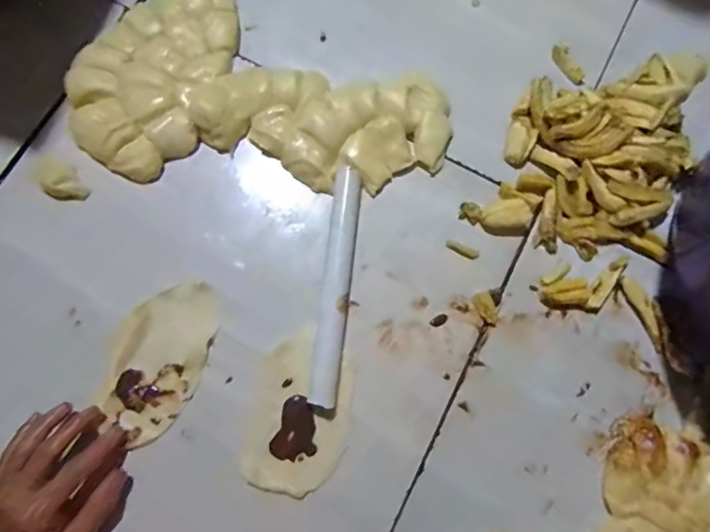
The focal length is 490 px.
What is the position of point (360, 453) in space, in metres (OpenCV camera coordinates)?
(0.005, 0.176, 0.456)

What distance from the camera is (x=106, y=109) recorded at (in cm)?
49.1

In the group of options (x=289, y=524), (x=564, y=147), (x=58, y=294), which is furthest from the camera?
(x=58, y=294)

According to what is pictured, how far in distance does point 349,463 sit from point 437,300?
0.584 ft

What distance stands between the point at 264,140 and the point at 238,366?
9.00 inches

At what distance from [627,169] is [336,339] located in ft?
1.092

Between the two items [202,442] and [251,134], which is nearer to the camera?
[202,442]

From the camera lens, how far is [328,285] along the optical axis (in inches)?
18.75

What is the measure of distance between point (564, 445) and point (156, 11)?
2.009ft

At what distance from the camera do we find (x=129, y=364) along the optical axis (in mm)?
460

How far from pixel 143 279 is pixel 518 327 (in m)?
0.462

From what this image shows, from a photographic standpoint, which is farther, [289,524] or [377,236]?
[377,236]

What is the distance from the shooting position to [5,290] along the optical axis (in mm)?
516

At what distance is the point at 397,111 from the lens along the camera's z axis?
51.1cm

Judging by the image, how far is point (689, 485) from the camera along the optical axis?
17.27 inches

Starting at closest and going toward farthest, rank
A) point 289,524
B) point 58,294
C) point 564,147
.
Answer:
point 289,524 → point 564,147 → point 58,294

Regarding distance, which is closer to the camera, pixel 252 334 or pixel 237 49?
pixel 252 334

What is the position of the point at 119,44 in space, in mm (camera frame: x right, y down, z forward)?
(-242, -229, 502)

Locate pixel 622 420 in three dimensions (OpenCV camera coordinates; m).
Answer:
(0.255, 0.147, 0.468)

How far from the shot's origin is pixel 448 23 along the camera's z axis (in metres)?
0.658

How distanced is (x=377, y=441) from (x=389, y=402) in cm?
3.7

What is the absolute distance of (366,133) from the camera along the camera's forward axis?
508 millimetres

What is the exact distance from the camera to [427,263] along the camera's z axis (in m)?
0.503
